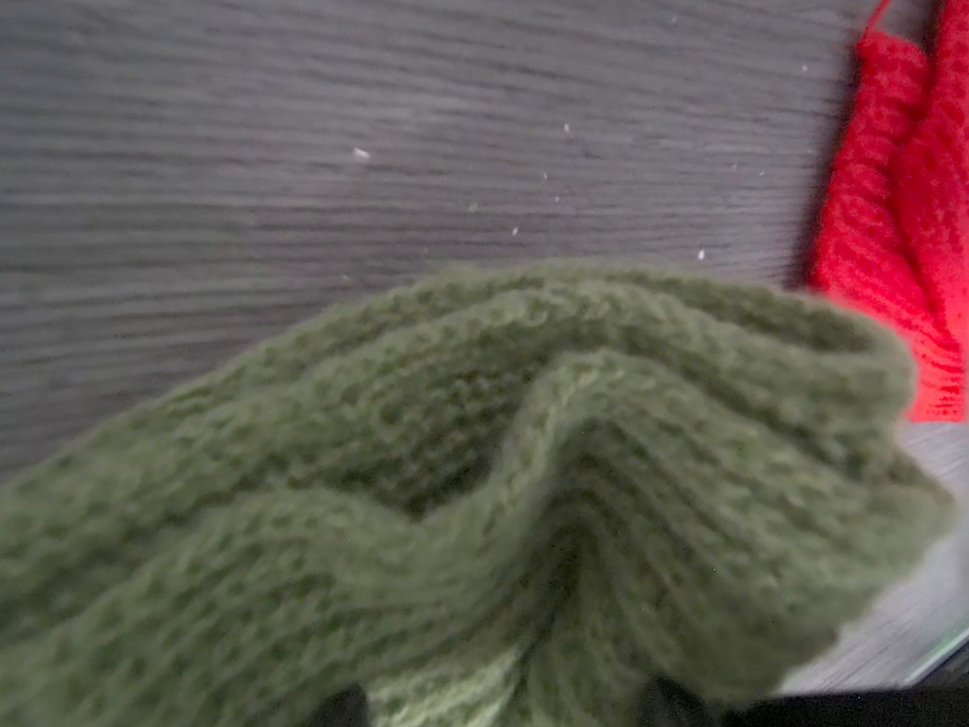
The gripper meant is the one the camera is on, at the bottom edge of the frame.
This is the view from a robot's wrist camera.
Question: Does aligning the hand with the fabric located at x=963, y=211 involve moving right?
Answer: yes

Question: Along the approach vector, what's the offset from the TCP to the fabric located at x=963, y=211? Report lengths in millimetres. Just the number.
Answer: 103

